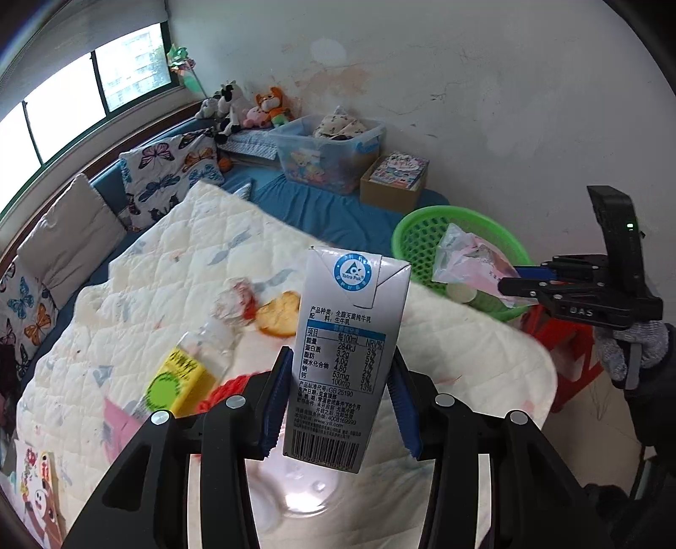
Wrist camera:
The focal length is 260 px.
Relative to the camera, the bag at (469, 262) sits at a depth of 9.0 inches.
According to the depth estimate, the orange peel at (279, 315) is 11.2 inches from the camera.
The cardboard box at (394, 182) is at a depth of 35.9 inches.
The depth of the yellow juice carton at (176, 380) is 8.2 inches.
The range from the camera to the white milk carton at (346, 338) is 4.0 inches.
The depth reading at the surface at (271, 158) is 44.2 inches.
